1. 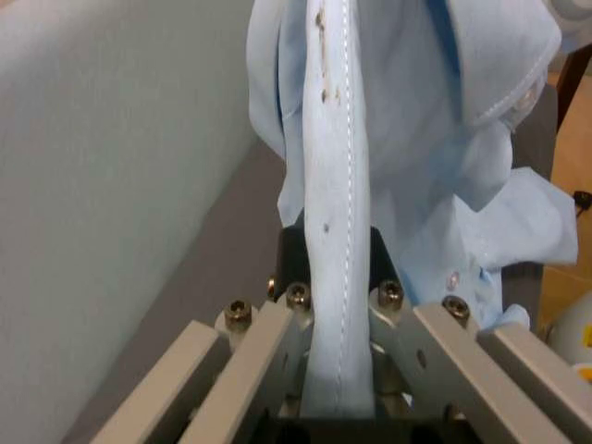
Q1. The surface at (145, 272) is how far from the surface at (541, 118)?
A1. 78.4 centimeters

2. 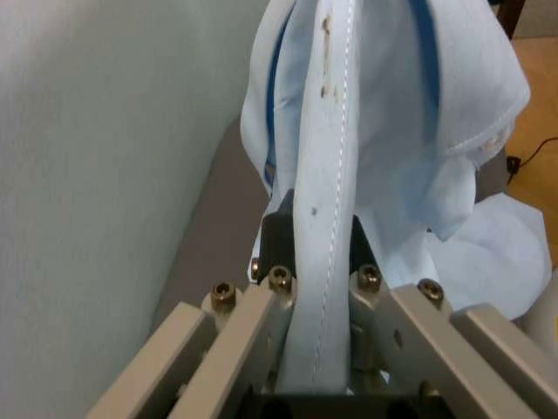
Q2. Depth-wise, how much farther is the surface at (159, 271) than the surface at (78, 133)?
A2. 15.5 centimeters

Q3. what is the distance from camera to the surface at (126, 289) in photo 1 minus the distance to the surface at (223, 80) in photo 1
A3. -11.0 centimeters

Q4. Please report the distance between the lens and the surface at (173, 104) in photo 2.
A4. 57.0 centimeters

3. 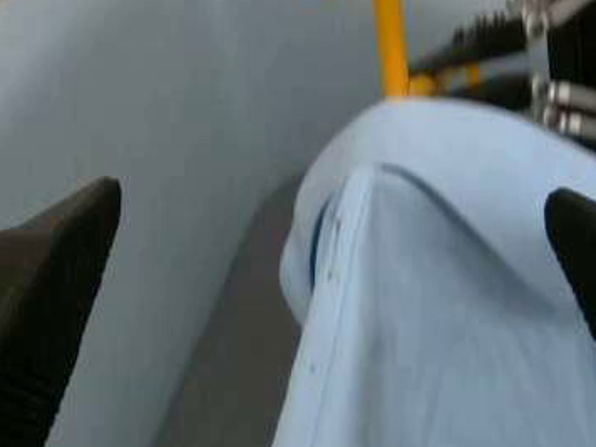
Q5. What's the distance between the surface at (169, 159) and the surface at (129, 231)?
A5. 9.2 centimeters

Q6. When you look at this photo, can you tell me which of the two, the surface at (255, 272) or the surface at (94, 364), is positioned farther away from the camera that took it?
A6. the surface at (255, 272)

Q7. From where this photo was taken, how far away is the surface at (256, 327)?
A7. 70.7 centimeters

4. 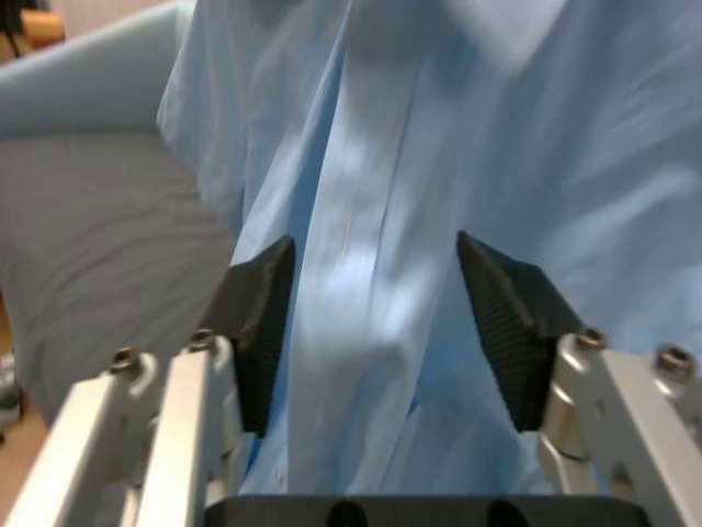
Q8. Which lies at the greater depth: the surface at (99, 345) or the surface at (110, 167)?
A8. the surface at (110, 167)

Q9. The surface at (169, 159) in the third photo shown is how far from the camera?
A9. 67.3 centimeters

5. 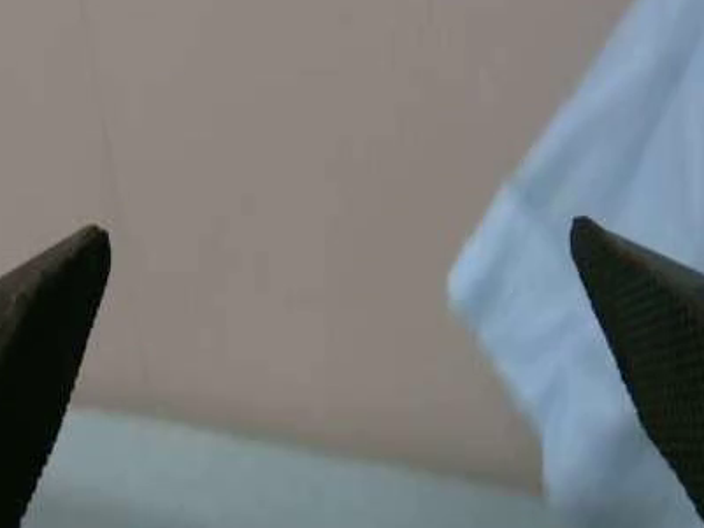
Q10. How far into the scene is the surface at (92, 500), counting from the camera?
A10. 65.7 centimeters

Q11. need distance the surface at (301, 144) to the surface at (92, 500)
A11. 41.3 centimeters

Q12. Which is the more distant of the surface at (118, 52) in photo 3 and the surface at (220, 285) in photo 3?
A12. the surface at (220, 285) in photo 3

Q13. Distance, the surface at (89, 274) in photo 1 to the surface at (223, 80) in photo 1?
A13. 38.5 centimeters

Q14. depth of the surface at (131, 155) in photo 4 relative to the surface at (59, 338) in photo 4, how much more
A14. 46.4 centimeters

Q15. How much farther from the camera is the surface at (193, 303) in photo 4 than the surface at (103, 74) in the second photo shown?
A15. 39.6 centimeters

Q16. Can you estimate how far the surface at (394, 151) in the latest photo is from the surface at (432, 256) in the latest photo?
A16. 8.7 centimeters

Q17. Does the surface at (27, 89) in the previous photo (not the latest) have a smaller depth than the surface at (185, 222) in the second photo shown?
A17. no

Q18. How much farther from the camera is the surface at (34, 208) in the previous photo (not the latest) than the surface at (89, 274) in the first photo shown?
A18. 46.0 centimeters

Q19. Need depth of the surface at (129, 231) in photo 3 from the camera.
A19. 62.0 centimeters

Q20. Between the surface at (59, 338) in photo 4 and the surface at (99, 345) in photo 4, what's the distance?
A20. 9.4 centimeters

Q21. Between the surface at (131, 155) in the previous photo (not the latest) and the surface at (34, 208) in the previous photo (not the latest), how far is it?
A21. 32.6 centimeters

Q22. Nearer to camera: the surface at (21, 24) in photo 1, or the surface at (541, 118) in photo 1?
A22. the surface at (21, 24) in photo 1

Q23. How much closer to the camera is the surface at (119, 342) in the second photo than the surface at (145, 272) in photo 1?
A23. 9.1 centimeters

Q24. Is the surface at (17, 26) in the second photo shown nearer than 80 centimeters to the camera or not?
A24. yes

